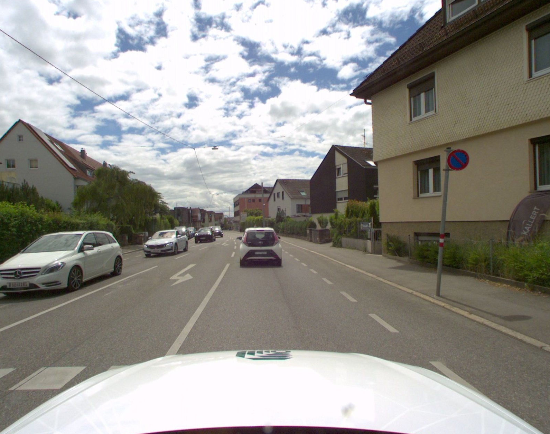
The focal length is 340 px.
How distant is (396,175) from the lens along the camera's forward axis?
13286 millimetres

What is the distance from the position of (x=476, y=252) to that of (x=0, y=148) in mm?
44965

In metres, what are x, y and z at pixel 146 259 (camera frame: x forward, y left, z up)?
(16.54, 6.54, -2.15)

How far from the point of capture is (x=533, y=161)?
9404 millimetres

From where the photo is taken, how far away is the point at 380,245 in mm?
15819

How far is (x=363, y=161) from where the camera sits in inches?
1421

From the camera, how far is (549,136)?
8.97 m

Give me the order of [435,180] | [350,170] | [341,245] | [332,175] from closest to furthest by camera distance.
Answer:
[435,180], [341,245], [350,170], [332,175]

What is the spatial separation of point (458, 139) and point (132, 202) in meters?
28.7

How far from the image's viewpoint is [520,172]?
9.51 meters

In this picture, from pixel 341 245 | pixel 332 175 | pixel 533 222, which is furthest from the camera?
pixel 332 175

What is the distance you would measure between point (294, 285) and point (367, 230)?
30.2 feet

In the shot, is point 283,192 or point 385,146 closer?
point 385,146

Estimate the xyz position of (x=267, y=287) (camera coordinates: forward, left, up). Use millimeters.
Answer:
(7996, 219, -1684)

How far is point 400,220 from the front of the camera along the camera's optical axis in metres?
13.1

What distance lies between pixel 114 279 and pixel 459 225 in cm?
1101

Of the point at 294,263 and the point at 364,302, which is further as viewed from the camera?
the point at 294,263

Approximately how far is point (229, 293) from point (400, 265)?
6.49 meters

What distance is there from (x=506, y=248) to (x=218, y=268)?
8.41 metres

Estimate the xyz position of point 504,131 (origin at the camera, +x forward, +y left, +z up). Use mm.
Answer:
(9911, -6468, 2397)

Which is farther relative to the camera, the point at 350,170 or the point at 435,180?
the point at 350,170

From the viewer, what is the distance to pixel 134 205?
31633mm

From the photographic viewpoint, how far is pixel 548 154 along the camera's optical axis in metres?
9.33
